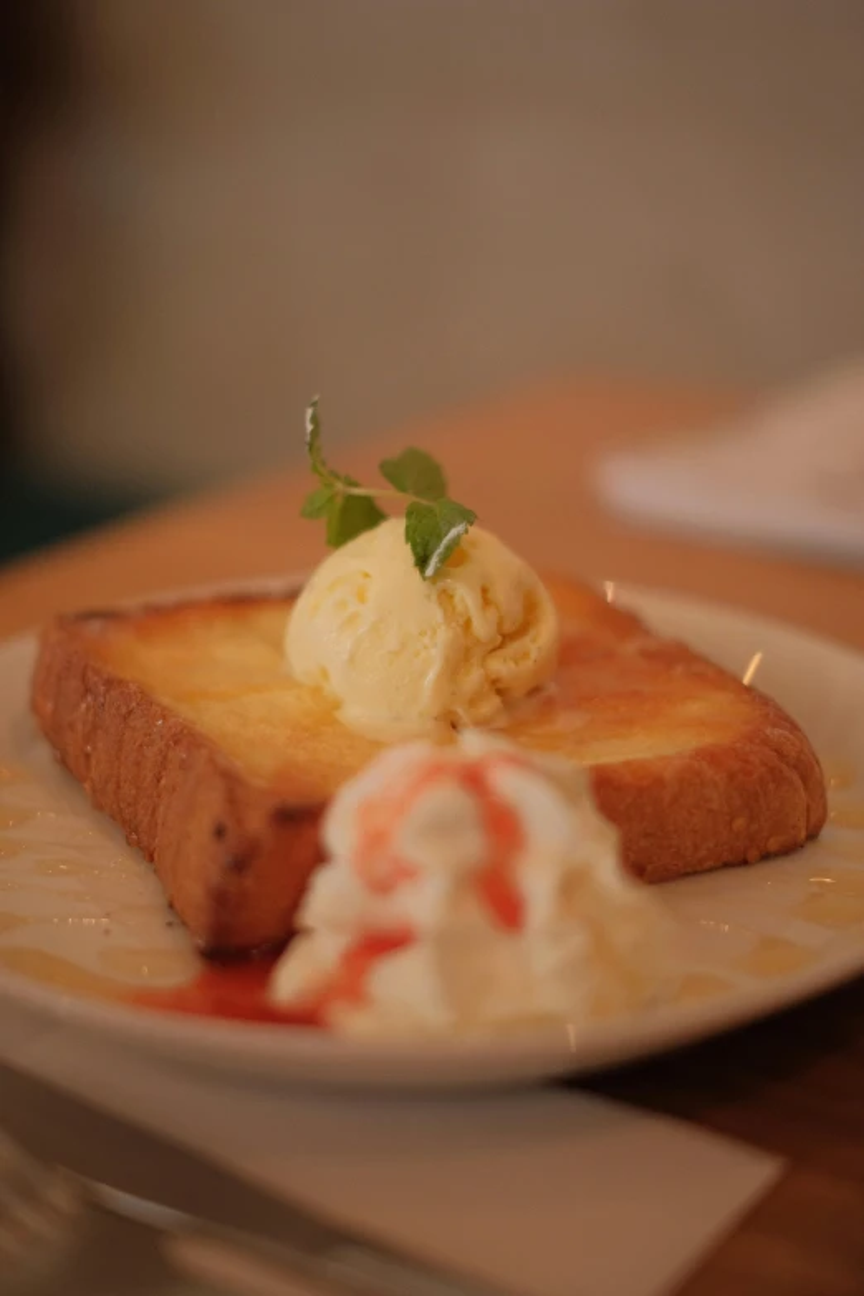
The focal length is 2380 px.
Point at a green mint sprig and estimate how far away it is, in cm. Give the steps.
Position in the image: (366, 513)
Endpoints: (310, 465), (462, 535)
Size in pixels = √((462 - 310)² + (535 - 465)²) = 167 px
Real size ≈ 3.2 cm
Depth = focal length · real size / size in pixels = 2380 · 3.2 / 167 = 45.6 cm
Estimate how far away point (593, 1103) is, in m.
0.358
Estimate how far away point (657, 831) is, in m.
0.410
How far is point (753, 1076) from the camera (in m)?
0.369
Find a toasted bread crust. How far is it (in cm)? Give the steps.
Position in the image: (272, 825)
Endpoints: (60, 758), (821, 785)
Size in pixels = √((821 - 60)² + (785 - 758)²) = 761 px
Real size ≈ 13.3 cm
Depth = focal length · real size / size in pixels = 2380 · 13.3 / 761 = 41.6 cm
